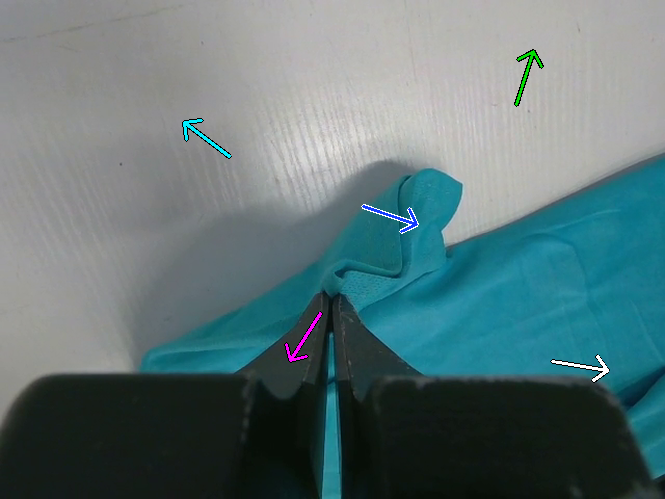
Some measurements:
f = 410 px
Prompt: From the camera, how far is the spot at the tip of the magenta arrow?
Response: 3.4 inches.

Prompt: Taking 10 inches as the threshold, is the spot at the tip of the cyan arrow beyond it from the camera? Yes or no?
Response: No.

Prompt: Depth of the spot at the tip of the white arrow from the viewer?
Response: 12.1 inches.

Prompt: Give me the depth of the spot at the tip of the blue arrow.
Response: 8.1 inches.

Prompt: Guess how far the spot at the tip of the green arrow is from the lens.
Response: 8.4 inches.

